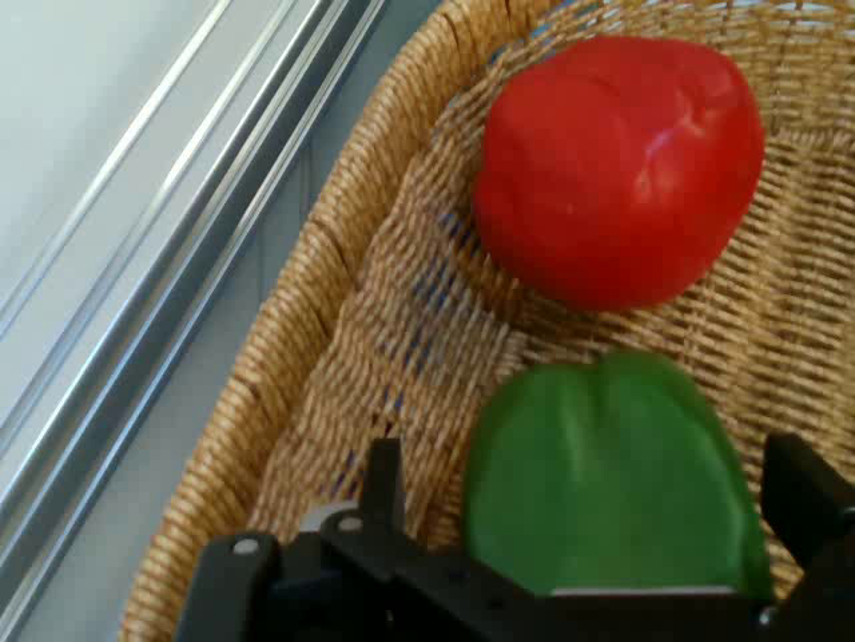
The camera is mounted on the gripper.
Going straight from the red tomato located at (617, 166) to the basket located at (309, 388) covers 0.094 m.
Side to side, the width of the red tomato located at (617, 166) is about 0.074 m.
The estimated depth of the green pepper located at (608, 483) from the camera is 0.169 m.
